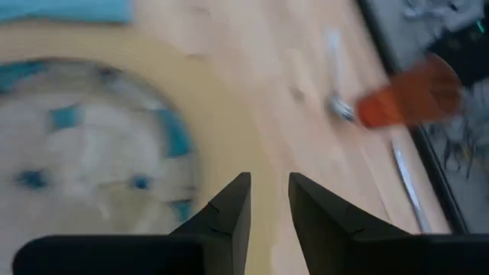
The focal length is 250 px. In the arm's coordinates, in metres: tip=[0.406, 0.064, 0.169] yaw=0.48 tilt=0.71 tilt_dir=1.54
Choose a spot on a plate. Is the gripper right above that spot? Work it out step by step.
Plate: pixel (84, 145)
Going straight down, the gripper lands at: (192, 193)
Gap right in the image ≈ -0.104 m
Gap up in the image ≈ 0.041 m
Image right, in the arm's axes = (cos(yaw), sin(yaw)) = (cos(0.48), sin(0.48)) = (0.887, 0.462)
Image up, in the arm's axes = (-sin(yaw), cos(yaw)) = (-0.462, 0.887)
Move = gap right · image right + gap up · image up = -0.104 · (0.887, 0.462) + 0.041 · (-0.462, 0.887) = (-0.111, -0.012) m
Target = tip + move = (0.406, 0.064) + (-0.111, -0.012) = (0.295, 0.052) m
Distance to move = √((-0.111)² + (-0.012)²) = 0.112 m
Lined up (within 0.02 m)? 0.112 ≥ 0.02, so no
